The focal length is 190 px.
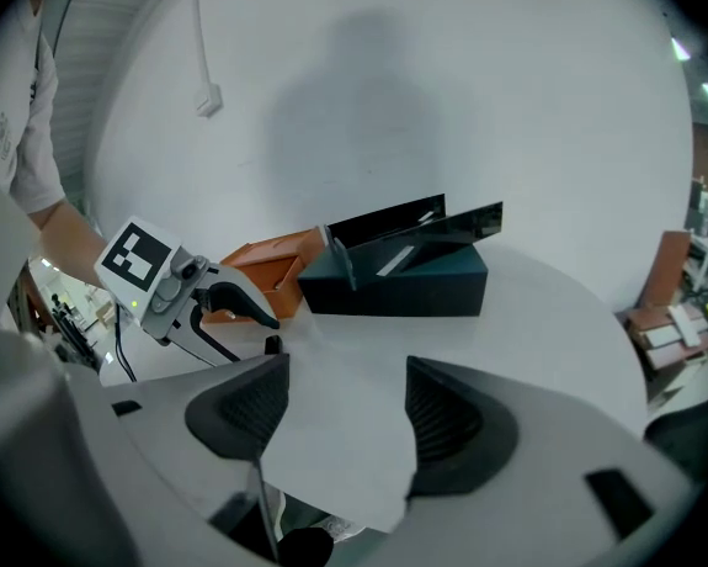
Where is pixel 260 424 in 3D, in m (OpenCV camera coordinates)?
(-0.039, 0.062, 0.065)

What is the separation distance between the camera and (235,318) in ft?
1.036

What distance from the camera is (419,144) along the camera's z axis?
0.357m

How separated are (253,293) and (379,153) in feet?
1.360

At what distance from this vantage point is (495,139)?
302mm

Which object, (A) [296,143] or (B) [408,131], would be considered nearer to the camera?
(B) [408,131]

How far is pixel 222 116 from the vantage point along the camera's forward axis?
1.229 feet

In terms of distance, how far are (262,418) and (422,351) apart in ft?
0.571

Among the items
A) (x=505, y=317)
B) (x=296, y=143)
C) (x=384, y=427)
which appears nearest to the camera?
(x=384, y=427)

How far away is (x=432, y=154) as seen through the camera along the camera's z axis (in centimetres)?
36.3

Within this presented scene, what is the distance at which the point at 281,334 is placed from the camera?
270 millimetres

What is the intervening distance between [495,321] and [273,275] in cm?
41.6

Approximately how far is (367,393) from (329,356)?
68 mm

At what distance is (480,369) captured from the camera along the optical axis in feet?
0.529

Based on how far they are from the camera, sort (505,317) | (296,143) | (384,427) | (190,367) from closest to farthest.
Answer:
1. (384,427)
2. (505,317)
3. (190,367)
4. (296,143)

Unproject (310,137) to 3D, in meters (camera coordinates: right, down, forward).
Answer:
(-0.108, -0.373, 0.392)

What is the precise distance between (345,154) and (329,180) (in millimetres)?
80

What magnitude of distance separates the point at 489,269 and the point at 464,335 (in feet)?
0.511

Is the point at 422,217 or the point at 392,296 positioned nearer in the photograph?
the point at 392,296

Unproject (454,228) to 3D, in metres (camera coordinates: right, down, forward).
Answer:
(0.121, -0.064, 0.204)

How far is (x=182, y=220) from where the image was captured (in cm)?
64.7

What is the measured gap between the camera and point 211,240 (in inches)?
26.41

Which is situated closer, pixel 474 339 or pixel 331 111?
pixel 474 339
